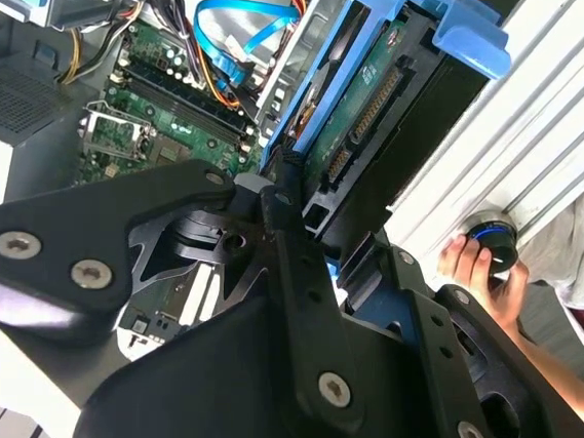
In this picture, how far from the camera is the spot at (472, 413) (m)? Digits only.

0.072

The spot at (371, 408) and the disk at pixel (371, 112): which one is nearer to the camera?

spot at (371, 408)

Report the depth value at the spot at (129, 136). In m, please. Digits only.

0.461

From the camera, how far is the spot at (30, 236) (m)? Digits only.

0.067

